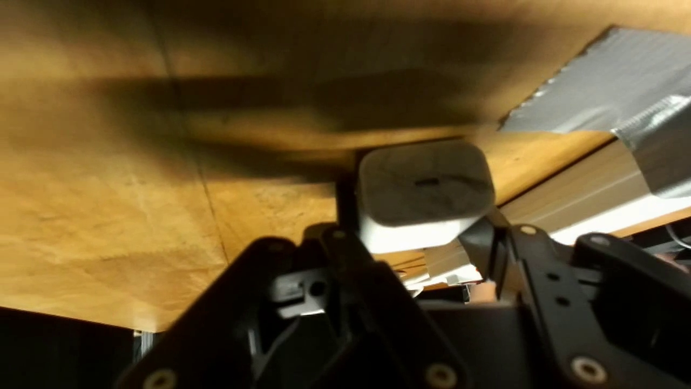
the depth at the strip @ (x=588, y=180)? Depth: 16.6 cm.
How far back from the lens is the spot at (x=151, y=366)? About 7.4 cm.
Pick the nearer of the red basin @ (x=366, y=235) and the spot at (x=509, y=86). I don't see the red basin anywhere in the frame.
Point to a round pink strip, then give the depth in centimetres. I can't tell, because I don't see any round pink strip.
